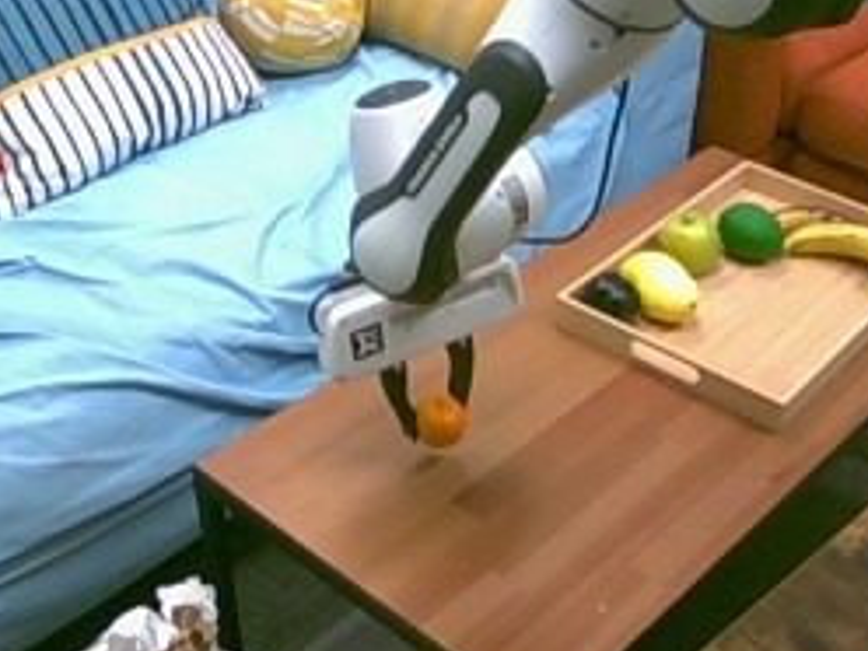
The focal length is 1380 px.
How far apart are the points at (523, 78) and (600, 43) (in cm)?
5.7
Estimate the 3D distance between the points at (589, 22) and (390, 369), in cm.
44.3
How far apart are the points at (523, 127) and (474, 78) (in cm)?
4.9
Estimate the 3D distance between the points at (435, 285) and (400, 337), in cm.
19.6
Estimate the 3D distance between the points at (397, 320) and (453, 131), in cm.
29.0
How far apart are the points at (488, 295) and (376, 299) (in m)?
0.12
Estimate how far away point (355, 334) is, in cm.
122.5
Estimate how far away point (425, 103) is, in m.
1.14
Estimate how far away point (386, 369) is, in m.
1.27
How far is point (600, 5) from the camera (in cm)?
92.7
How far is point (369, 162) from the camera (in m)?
1.16
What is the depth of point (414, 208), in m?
1.04
